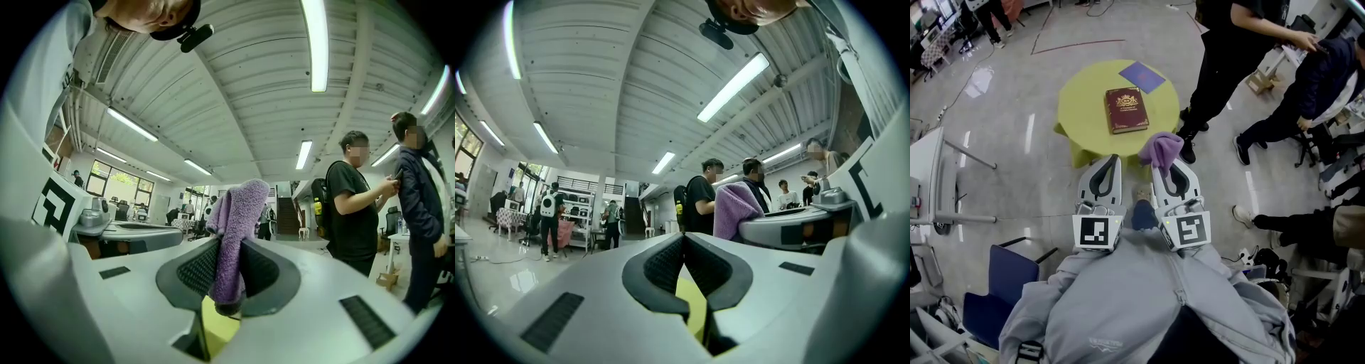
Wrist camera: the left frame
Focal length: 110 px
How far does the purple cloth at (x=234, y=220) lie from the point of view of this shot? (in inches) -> Depth: 3.8 in.
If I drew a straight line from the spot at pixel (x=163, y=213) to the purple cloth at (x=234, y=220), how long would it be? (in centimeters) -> About 612.5 cm.
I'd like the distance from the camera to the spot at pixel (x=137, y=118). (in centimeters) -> About 204.3 cm from the camera.
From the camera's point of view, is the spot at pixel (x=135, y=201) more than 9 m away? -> No
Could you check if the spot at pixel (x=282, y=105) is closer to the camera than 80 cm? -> No
